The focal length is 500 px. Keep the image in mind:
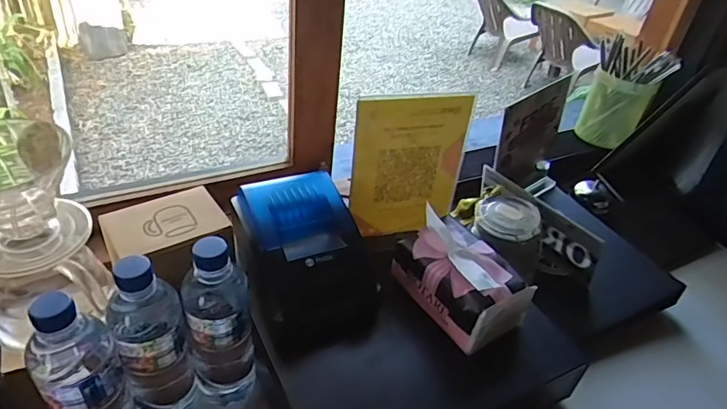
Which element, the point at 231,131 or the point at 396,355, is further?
the point at 231,131

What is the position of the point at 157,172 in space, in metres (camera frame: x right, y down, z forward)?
(-1.016, -0.156, 2.463)

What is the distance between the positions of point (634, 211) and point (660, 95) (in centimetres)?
33.7

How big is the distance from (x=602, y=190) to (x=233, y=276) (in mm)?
669

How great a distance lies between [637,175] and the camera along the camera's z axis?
36.65 inches

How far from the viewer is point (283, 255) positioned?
0.529 meters

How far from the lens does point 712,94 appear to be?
70.7 cm

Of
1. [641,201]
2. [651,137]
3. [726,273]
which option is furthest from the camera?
[641,201]

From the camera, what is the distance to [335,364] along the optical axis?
20.97 inches

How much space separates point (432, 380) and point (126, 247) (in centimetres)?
34.9

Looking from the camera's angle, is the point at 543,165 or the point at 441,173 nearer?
the point at 441,173

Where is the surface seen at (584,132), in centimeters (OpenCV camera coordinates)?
(44.1, -14.4, 99.6)

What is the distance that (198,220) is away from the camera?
0.525m

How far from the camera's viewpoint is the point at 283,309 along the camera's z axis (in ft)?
1.726

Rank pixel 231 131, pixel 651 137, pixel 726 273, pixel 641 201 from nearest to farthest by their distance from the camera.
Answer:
pixel 651 137, pixel 726 273, pixel 641 201, pixel 231 131

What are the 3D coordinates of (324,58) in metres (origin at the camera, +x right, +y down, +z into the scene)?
(-0.056, -0.210, 0.717)

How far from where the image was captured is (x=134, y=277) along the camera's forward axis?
1.396 feet

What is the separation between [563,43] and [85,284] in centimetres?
269.4

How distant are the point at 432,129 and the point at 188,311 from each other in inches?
13.30

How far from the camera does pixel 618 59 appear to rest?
91.2cm

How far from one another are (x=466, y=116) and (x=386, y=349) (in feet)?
0.934

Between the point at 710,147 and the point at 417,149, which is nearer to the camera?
the point at 417,149

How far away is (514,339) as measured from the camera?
583 millimetres
